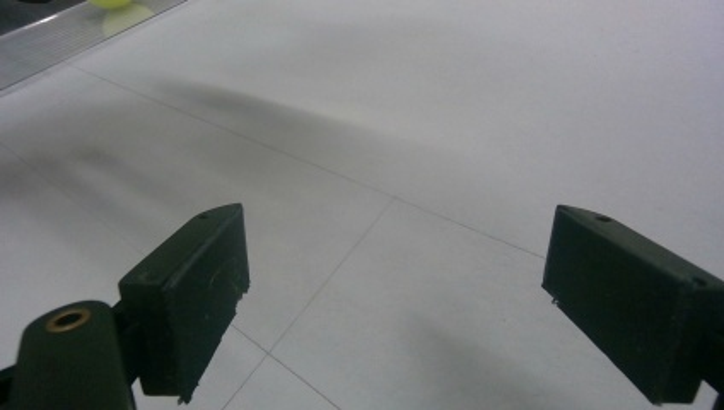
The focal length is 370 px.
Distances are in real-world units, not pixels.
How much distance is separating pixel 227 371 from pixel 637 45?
1.040 ft

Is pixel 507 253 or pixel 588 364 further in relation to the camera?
pixel 507 253

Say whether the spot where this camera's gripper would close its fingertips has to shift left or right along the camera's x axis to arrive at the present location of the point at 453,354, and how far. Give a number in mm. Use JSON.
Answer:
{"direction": "right", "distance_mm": 25}

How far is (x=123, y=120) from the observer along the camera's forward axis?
0.28 m

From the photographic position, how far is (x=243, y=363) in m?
0.14

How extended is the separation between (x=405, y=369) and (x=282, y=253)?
7.7cm

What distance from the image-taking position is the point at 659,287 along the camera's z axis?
0.06 m

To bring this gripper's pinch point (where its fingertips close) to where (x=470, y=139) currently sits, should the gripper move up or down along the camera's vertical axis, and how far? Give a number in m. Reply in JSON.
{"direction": "up", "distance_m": 0.044}

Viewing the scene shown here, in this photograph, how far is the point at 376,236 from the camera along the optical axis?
0.17 m

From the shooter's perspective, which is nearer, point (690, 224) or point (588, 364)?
point (588, 364)

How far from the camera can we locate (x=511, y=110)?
0.22 m

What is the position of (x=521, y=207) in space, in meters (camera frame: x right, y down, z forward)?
(0.075, 0.001, 0.174)

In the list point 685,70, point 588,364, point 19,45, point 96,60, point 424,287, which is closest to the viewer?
point 588,364

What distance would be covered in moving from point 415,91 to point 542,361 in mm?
180

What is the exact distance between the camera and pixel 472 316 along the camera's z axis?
0.14m

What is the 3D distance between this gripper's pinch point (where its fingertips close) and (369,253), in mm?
59

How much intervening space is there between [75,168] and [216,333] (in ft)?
0.75

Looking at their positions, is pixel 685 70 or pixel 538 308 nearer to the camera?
pixel 538 308

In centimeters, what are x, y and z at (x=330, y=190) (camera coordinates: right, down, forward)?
(-1.6, -0.7, 19.8)

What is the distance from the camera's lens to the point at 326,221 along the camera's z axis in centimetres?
18.5

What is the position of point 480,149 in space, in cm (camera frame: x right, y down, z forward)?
(6.6, -3.0, 20.4)

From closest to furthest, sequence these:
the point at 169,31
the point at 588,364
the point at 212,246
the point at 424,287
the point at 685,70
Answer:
the point at 212,246 → the point at 588,364 → the point at 424,287 → the point at 685,70 → the point at 169,31

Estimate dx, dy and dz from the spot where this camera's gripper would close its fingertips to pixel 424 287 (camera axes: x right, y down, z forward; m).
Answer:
(0.017, 0.028, 0.041)

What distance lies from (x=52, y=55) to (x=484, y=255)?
46.0cm

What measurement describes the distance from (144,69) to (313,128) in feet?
0.65

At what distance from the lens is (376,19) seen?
1.095ft

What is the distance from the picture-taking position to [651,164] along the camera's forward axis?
0.595 feet
